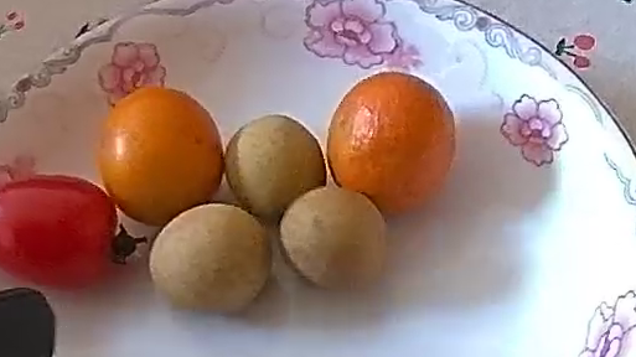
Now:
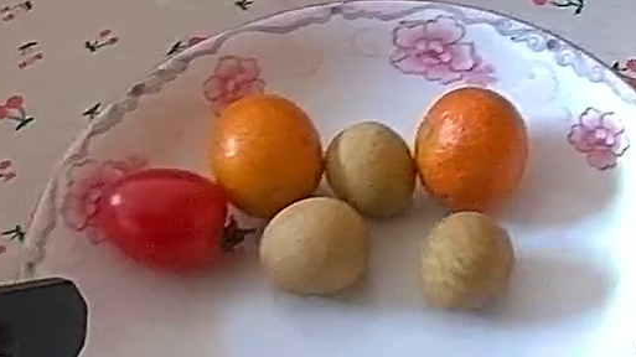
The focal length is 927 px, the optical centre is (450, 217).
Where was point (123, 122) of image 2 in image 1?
[8, 120]
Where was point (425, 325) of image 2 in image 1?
[334, 347]
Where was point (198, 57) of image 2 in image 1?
[91, 45]
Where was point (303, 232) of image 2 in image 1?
[192, 244]
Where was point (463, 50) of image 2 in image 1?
[383, 30]
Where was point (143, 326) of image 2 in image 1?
hidden
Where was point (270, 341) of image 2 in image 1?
out of view
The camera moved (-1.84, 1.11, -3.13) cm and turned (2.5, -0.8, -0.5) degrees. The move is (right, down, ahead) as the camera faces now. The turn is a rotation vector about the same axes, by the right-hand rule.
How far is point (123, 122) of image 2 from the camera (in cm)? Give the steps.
Same point in image 1: (8, 120)
Lens distortion: too large to triangulate
Estimated depth ≈ 26.3 cm
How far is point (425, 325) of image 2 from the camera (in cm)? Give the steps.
Same point in image 1: (334, 347)
Lens distortion: small
Without the rotation = (334, 347) rotated by (-2.5, 0.8, 0.5) degrees = (345, 387)
Parallax in x = 345 - 425 = -80 px
Pixels from centre = 345 - 450 = -105 px
Depth = (focal length · move right - pixels from centre · move ahead) / parallax = (927 · (-1.84) - (-105) · (-3.13)) / (-80) = (-1705.68 - 328.65) / (-80) = -2034.33 / (-80) = 25.4 cm
